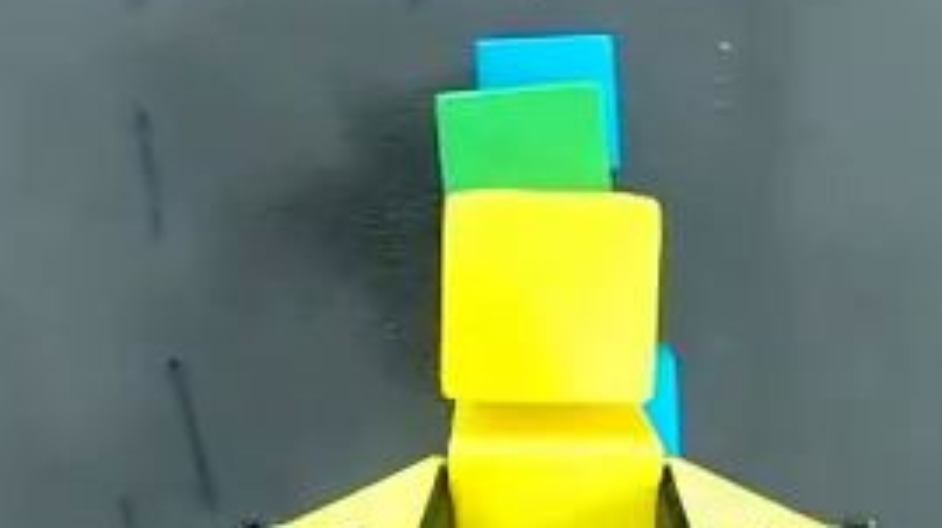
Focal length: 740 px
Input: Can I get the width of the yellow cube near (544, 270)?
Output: 2.9 cm
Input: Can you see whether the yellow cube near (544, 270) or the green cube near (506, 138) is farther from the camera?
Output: the green cube
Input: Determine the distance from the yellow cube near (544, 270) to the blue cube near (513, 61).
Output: 7.4 cm
